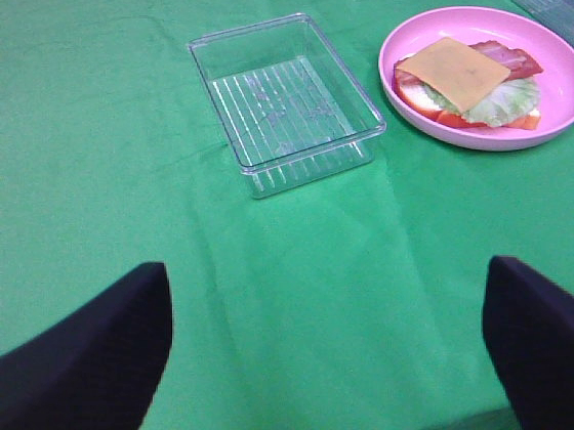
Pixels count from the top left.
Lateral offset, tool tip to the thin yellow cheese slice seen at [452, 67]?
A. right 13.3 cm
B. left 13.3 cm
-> A.
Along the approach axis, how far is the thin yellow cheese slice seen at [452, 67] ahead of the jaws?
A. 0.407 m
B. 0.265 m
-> A.
